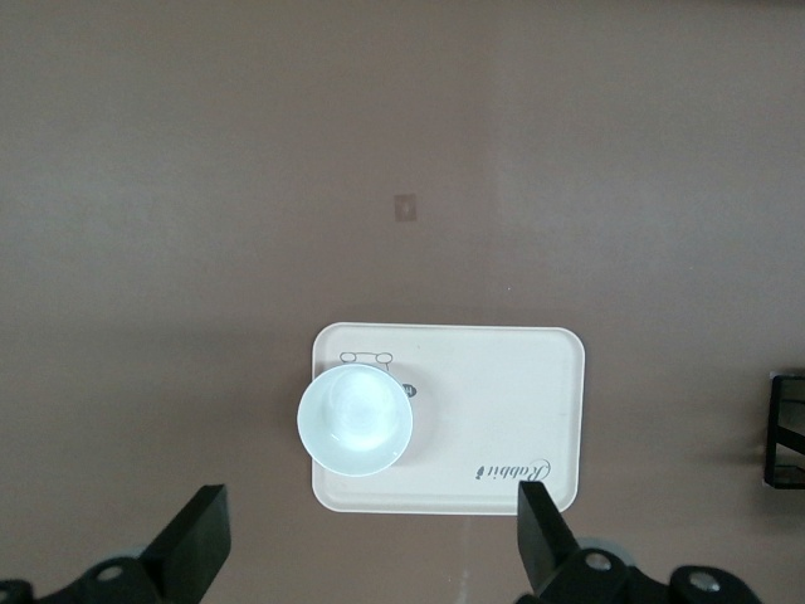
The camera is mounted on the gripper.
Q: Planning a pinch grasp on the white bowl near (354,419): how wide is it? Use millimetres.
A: 119 mm
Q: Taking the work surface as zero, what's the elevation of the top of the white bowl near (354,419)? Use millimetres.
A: 51 mm
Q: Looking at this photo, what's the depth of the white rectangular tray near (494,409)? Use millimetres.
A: 560 mm
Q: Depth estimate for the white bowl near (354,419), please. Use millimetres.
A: 545 mm
